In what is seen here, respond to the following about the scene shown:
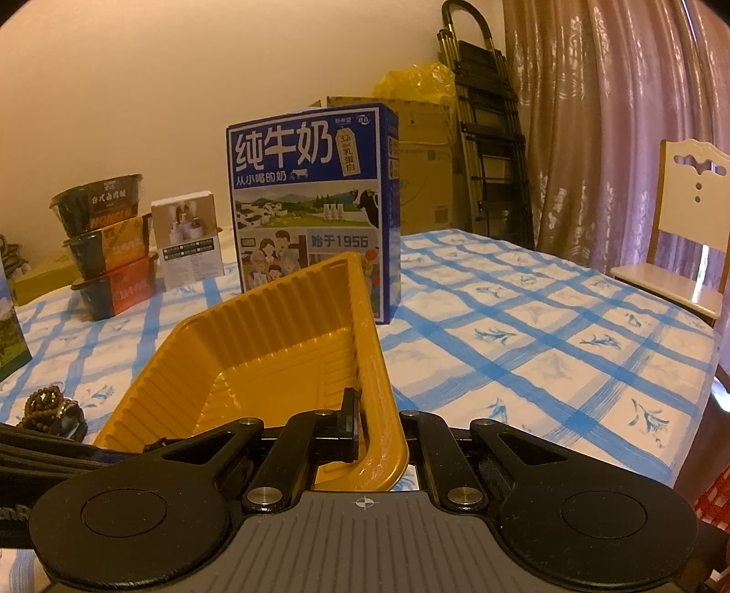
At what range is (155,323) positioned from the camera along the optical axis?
475 millimetres

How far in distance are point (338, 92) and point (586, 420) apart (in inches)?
54.67

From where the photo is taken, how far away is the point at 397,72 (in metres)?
1.083

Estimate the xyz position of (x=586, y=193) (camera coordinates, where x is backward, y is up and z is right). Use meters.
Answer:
(-1.291, 0.577, 1.050)

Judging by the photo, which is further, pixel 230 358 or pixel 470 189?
pixel 470 189

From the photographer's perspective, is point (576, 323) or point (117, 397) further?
point (576, 323)

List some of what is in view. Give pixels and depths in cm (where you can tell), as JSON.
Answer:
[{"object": "blue milk carton box", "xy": [315, 205], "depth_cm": 40.8}, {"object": "small white box", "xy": [190, 237], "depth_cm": 60.7}, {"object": "white chair", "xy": [684, 228]}]

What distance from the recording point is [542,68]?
3.971 feet

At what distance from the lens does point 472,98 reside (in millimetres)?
1332

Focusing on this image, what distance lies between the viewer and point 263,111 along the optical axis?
107.0cm

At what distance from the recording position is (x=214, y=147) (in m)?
1.039

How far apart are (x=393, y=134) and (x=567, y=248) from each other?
1491 mm

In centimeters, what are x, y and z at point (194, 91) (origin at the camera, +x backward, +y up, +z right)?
(-92.1, 80.6, -61.1)

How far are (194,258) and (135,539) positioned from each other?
2.234 ft

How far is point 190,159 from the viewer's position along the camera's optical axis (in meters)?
1.013

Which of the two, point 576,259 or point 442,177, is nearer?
point 442,177

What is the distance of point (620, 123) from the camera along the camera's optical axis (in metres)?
0.969

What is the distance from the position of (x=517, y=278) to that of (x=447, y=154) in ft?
1.714
